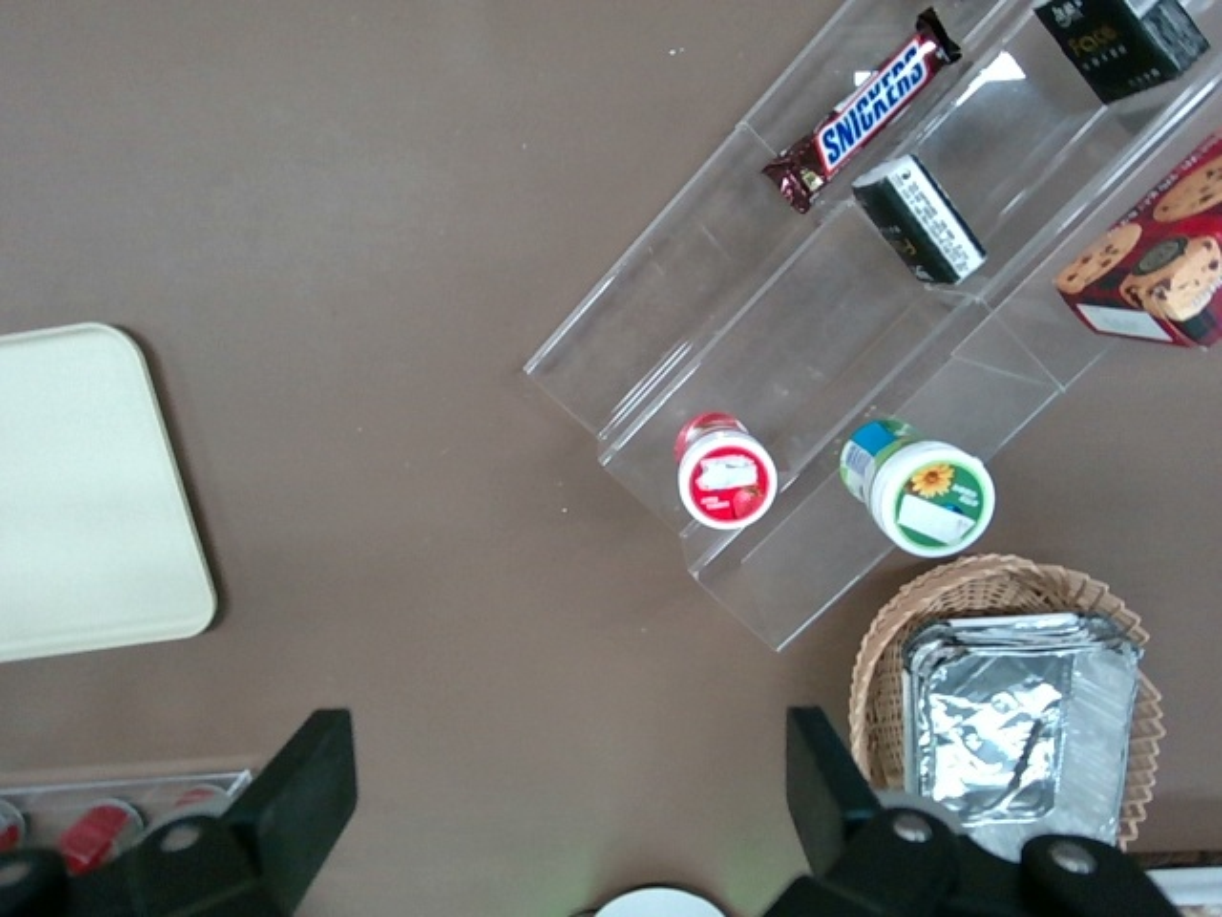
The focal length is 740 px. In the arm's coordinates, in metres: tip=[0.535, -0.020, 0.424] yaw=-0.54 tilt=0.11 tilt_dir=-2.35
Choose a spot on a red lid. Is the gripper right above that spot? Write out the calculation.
Red lid: pixel (724, 472)
Where the gripper would land: (623, 401)
Gap right in the picture ~ 0.060 m
Gap up in the picture ~ -0.015 m
Picture right, in the arm's axes = (cos(yaw), sin(yaw)) = (cos(-0.54), sin(-0.54)) = (0.858, -0.514)
Picture up, in the arm's axes = (-sin(yaw), cos(yaw)) = (0.514, 0.858)
Move = gap right * picture right + gap up * picture up = 0.060 * (0.858, -0.514) + (-0.015) * (0.514, 0.858) = (0.044, -0.044) m
Target = tip + move = (0.535, -0.020) + (0.044, -0.044) = (0.579, -0.064) m
Length of the move = sqrt(0.044**2 + (-0.044)**2) = 0.062 m
Lined up (within 0.02 m)? 0.062 >= 0.02, so no
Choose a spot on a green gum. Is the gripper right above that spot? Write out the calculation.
Green gum: pixel (921, 490)
Where the gripper would land: (623, 401)
Gap right in the picture ~ 0.147 m
Gap up in the picture ~ -0.010 m
Picture right, in the arm's axes = (cos(yaw), sin(yaw)) = (cos(-0.54), sin(-0.54)) = (0.858, -0.514)
Picture up, in the arm's axes = (-sin(yaw), cos(yaw)) = (0.514, 0.858)
Move = gap right * picture right + gap up * picture up = 0.147 * (0.858, -0.514) + (-0.010) * (0.514, 0.858) = (0.121, -0.084) m
Target = tip + move = (0.535, -0.020) + (0.121, -0.084) = (0.656, -0.104) m
Length of the move = sqrt(0.121**2 + (-0.084)**2) = 0.147 m
Lined up (within 0.02 m)? 0.147 >= 0.02, so no
